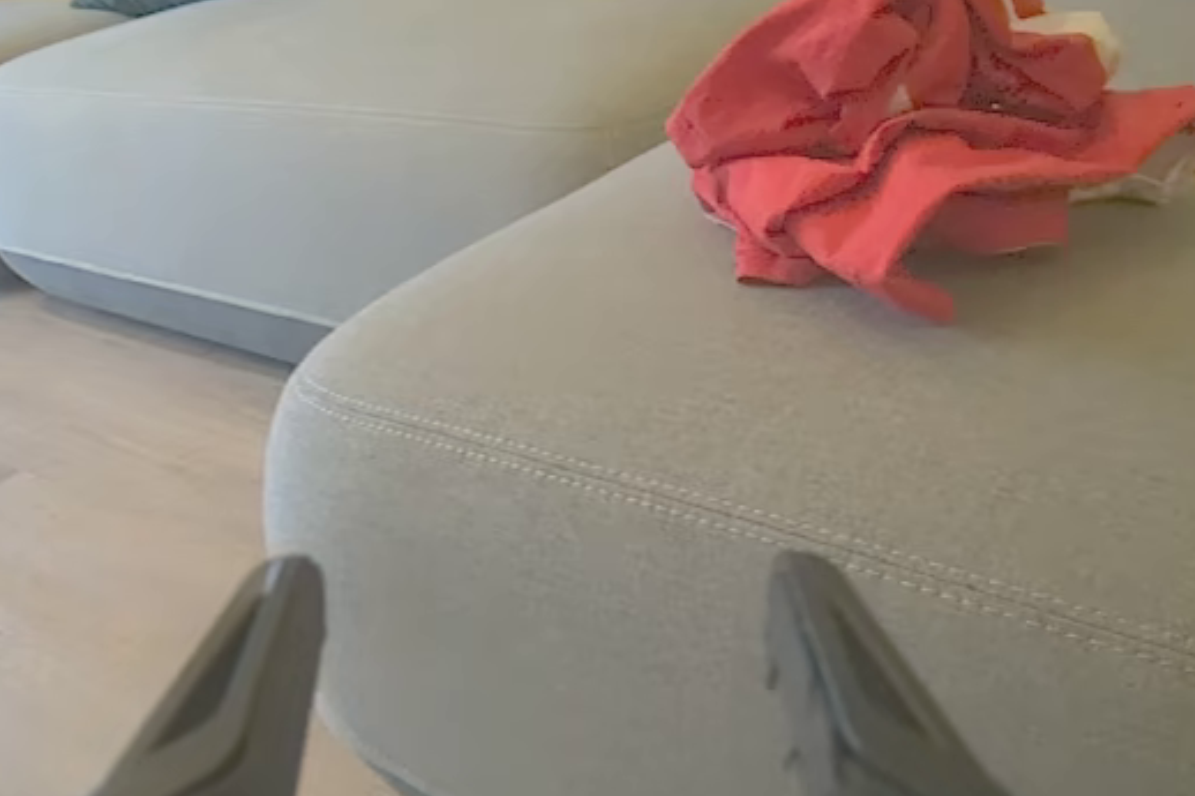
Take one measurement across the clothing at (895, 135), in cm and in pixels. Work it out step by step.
True span ≈ 16.6 cm
Endpoints: (733, 260), (1050, 17)
Span in pixels = √((1050 - 733)² + (260 - 17)²) = 399 px
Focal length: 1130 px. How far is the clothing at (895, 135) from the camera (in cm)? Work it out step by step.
Distance = focal length · true span / span in pixels = 1130 · 16.6 / 399 = 47.0 cm
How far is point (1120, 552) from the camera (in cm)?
35.4
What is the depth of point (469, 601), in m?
0.509
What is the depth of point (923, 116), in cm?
45.4
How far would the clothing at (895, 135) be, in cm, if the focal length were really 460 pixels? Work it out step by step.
Distance = focal length · true span / span in pixels = 460 · 16.6 / 399 = 19.1 cm
